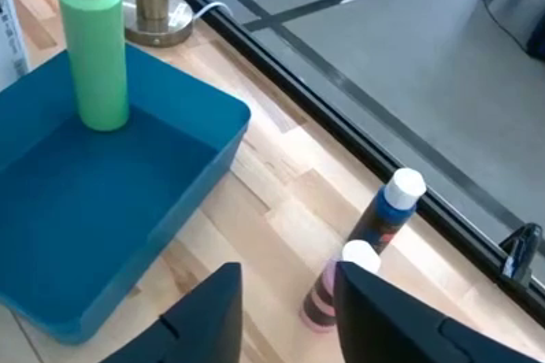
If a loop walks image rows from top to bottom, which of the light green bottle near (96, 54) or the dark bottle near (395, 204) does it hit first?
The light green bottle
In which direction, rightward or leftward from the camera, would a sideways sweep of the light green bottle near (96, 54) bring it into contact with the dark bottle near (395, 204)?
Rightward
From the camera's view, does putting your hand on the left side of the dark bottle near (395, 204) and pushing move the dark bottle near (395, 204) toward the light green bottle near (96, 54)?
No
If a printer prints this photo starting from its bottom edge, which of the light green bottle near (96, 54) or the dark bottle near (395, 204) gets printed first?
The dark bottle
